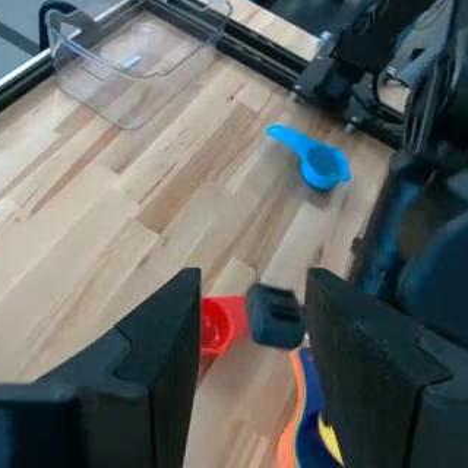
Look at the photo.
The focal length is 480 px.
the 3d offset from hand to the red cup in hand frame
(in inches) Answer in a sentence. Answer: To land the fingertips on the red cup, translate the gripper 0.1 inches left, 9.5 inches down and 13.5 inches forward.
